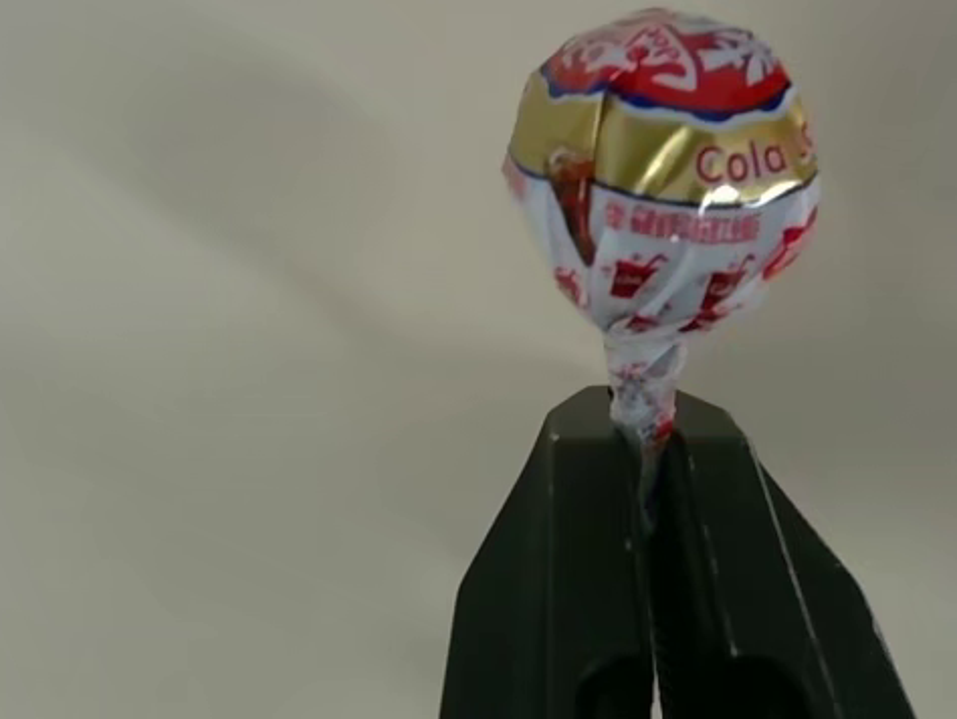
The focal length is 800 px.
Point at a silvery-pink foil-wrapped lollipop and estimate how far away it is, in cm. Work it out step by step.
Location: (667, 192)
Edge pixels: (551, 266), (812, 147)
Span in pixels = √((812 - 551)² + (266 - 147)²) = 287 px
Real span ≈ 2.5 cm
Distance from the camera = focal length × real span / span in pixels = 800 × 2.5 / 287 = 7.0 cm
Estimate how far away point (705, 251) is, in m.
0.07
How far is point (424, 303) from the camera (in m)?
0.11
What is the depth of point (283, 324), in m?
0.11
